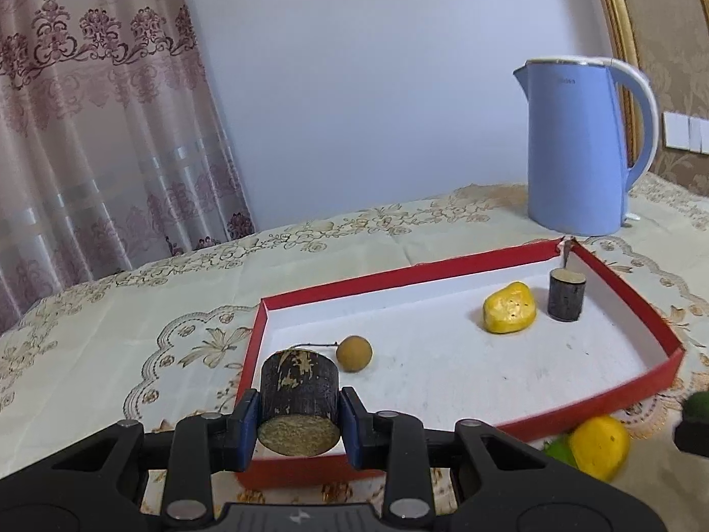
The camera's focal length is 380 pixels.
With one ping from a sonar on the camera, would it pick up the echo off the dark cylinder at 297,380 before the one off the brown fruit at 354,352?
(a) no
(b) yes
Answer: b
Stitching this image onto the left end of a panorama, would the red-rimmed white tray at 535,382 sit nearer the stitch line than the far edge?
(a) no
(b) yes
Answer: b
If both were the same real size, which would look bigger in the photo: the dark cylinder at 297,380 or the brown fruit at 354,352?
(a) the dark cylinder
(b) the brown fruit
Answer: a
